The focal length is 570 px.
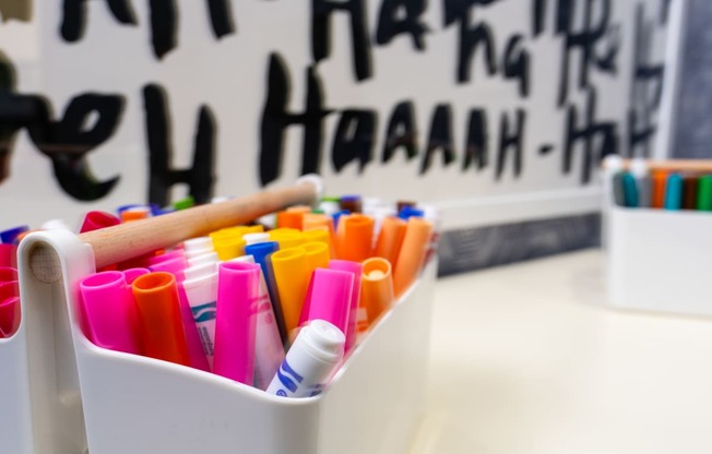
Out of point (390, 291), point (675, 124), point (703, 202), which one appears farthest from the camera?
point (675, 124)

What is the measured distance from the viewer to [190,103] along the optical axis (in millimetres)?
492

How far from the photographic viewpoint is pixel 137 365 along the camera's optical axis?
0.67 ft

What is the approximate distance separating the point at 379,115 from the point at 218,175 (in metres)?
0.20

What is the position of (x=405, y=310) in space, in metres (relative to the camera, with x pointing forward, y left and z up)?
(0.31, -0.03, -0.05)

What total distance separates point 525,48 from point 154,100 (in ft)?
1.66

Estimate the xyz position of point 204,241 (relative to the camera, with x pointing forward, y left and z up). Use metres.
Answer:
(0.29, 0.08, -0.01)

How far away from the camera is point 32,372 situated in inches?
8.7

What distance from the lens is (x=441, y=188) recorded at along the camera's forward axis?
70 centimetres

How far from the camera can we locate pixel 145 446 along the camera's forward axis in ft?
0.70

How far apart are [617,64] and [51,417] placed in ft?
3.01

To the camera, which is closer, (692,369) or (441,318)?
(692,369)

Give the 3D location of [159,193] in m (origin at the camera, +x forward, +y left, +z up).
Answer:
(0.48, 0.17, 0.03)

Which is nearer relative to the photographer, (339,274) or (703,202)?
(339,274)

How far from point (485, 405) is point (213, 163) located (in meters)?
0.31

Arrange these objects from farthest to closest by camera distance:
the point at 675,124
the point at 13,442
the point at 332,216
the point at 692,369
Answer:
the point at 675,124
the point at 692,369
the point at 332,216
the point at 13,442

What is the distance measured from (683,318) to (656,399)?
209 millimetres

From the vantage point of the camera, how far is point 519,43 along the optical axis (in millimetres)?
750

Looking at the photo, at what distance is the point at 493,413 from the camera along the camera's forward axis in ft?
1.32

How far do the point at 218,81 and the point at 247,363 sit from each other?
34 cm

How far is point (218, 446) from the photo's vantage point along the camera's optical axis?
205 millimetres

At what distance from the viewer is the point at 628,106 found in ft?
3.03
